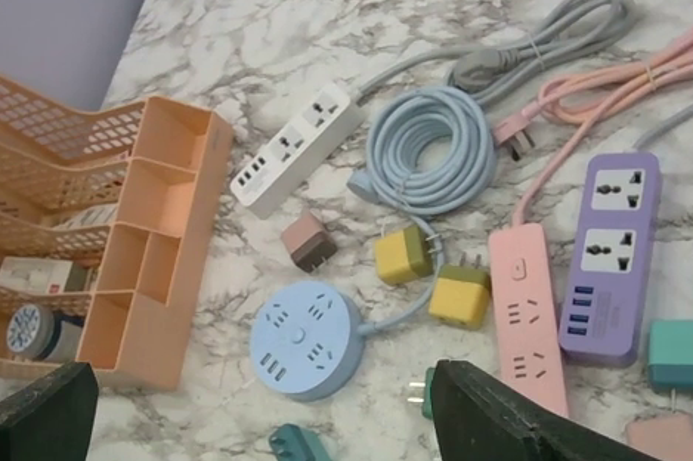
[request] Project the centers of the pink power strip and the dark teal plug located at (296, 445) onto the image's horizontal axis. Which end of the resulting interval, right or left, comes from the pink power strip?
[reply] Right.
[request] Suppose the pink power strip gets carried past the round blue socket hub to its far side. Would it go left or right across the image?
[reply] Left.
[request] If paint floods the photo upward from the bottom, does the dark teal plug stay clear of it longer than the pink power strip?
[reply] No.
